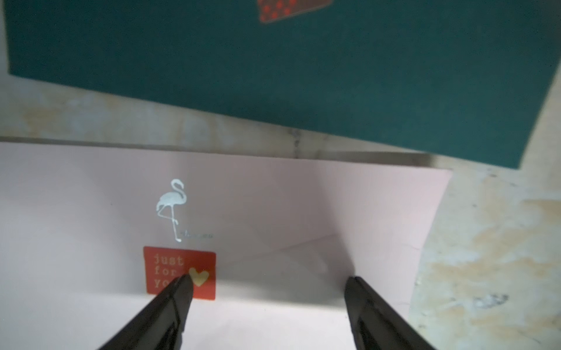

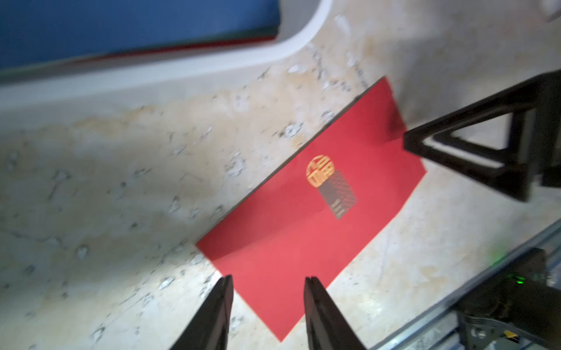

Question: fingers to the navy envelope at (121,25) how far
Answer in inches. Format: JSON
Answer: {"value_in": 5.9}

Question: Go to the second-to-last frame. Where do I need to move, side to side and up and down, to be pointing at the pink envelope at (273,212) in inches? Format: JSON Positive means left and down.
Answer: {"left_in": 0.0, "down_in": -1.4}

